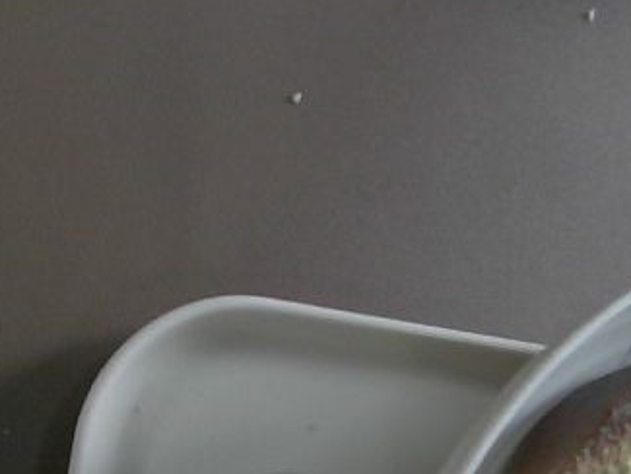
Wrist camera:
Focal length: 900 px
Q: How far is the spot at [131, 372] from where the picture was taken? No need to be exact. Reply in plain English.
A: In camera coordinates, the spot at [131, 372] has a depth of 21 centimetres.
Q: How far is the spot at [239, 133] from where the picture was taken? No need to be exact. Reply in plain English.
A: In camera coordinates, the spot at [239, 133] has a depth of 24 centimetres.
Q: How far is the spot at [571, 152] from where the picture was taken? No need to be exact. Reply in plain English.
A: In camera coordinates, the spot at [571, 152] has a depth of 28 centimetres.
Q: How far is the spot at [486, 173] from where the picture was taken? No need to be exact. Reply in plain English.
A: In camera coordinates, the spot at [486, 173] has a depth of 27 centimetres.
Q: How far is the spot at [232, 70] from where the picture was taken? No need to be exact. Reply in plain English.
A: In camera coordinates, the spot at [232, 70] has a depth of 25 centimetres.
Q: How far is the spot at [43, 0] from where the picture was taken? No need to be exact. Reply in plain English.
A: In camera coordinates, the spot at [43, 0] has a depth of 23 centimetres.
